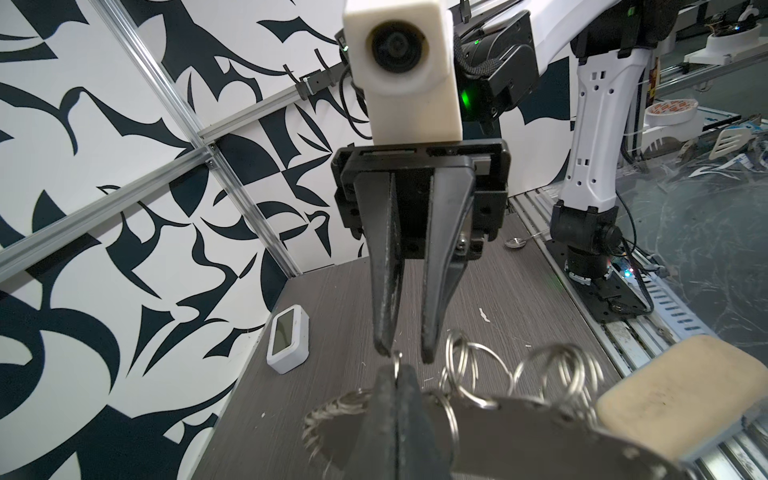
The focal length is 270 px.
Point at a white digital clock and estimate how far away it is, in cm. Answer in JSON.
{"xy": [289, 331], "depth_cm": 60.1}
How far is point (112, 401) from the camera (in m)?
0.436
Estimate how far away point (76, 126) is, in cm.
47.9
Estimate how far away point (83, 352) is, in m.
0.419
